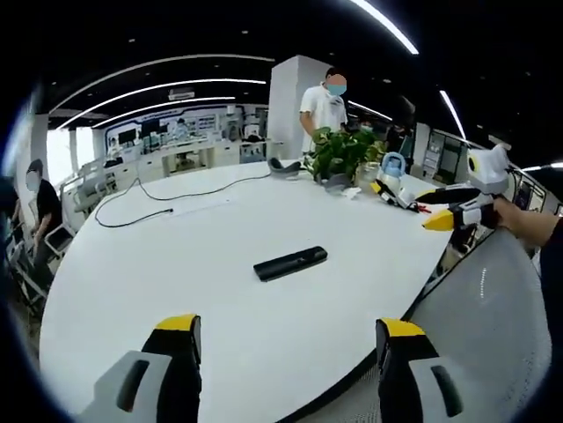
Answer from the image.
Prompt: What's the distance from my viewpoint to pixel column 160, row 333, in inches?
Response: 2.6 in.

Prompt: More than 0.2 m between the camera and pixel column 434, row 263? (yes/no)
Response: Yes.

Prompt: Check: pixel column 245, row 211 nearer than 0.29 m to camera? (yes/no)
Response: No.

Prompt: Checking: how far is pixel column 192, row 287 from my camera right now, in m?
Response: 0.284 m.

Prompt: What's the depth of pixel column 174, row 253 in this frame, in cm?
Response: 35.6 cm.

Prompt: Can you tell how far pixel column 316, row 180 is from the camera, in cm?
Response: 81.4 cm.

